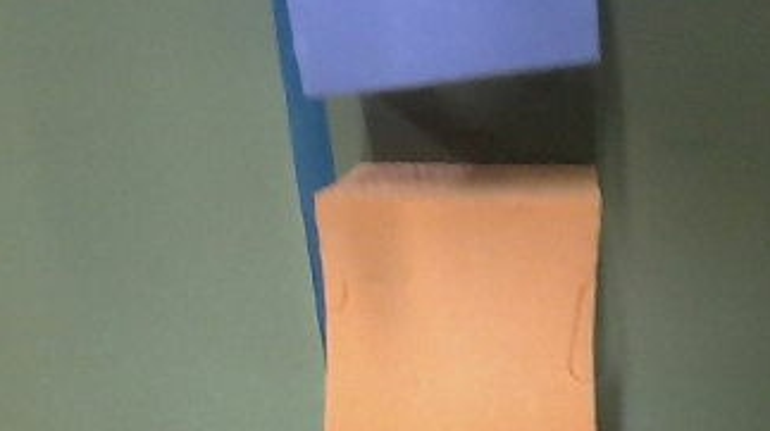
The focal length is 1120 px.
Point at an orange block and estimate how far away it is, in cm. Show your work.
Pixel: (458, 265)
Opposite edges: (327, 322), (592, 322)
Apparent span = 592 - 327 = 265 px
Physical span ≈ 5.5 cm
Depth = focal length × physical span / apparent span = 1120 × 5.5 / 265 = 23.2 cm
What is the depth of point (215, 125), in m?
0.28
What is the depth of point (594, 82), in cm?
27.3
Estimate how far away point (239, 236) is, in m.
0.29
